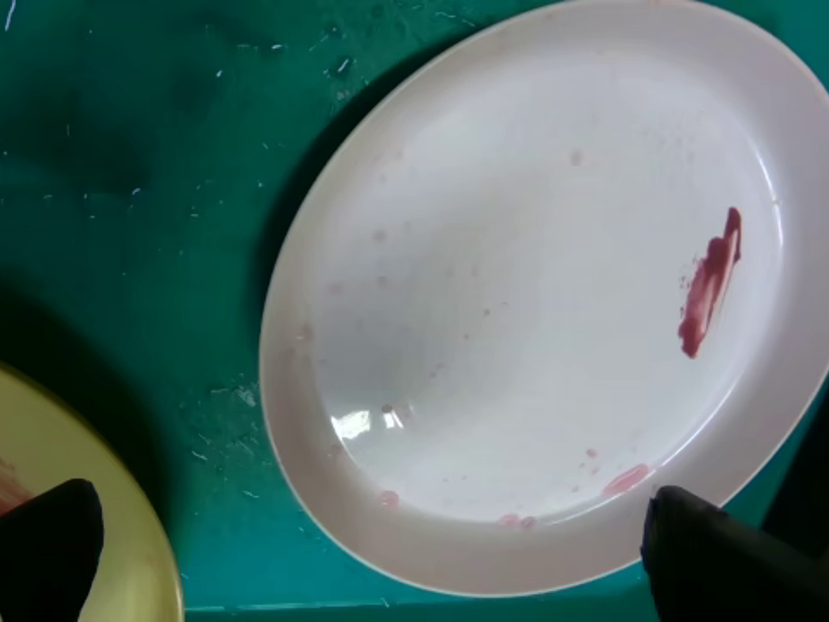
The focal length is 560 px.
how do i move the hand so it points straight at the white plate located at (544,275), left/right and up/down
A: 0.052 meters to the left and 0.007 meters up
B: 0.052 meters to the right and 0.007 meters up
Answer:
B: 0.052 meters to the right and 0.007 meters up
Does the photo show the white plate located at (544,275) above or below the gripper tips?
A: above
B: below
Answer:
A: above
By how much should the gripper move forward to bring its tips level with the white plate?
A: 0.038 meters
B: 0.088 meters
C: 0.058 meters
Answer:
B: 0.088 meters
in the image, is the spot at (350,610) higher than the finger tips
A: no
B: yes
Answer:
A: no
